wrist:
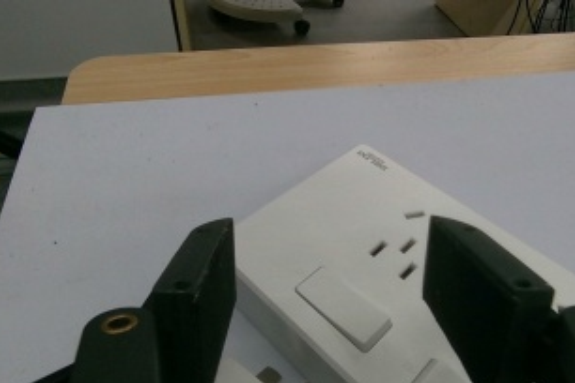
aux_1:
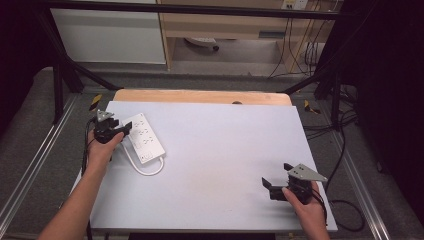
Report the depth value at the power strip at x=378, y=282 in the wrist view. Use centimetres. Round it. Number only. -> 14
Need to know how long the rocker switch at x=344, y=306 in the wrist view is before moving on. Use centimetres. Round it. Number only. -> 3
